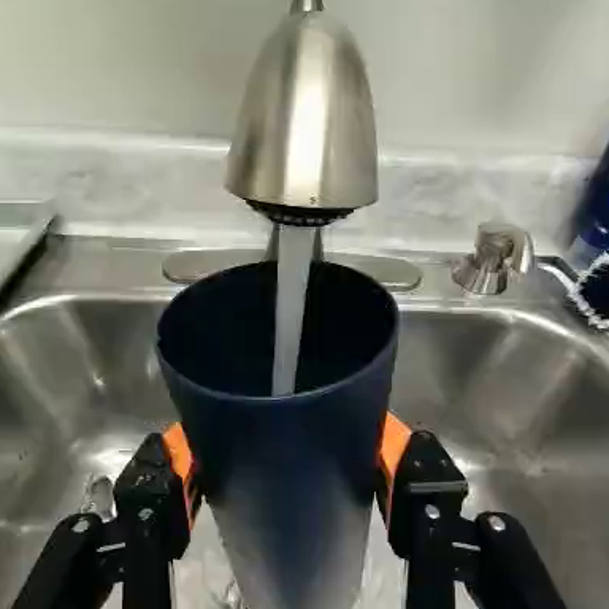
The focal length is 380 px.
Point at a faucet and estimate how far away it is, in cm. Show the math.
Location: (501, 268)
Edges: (478, 292), (516, 227)
Apparent size = √((516 − 478)² + (292 − 227)²) = 75 px
Actual size ≈ 6.8 cm
Distance = focal length × actual size ÷ apparent size = 380 × 6.8 ÷ 75 = 34.5 cm
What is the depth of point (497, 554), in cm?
11.0
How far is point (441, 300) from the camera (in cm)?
37.2
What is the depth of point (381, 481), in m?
0.16
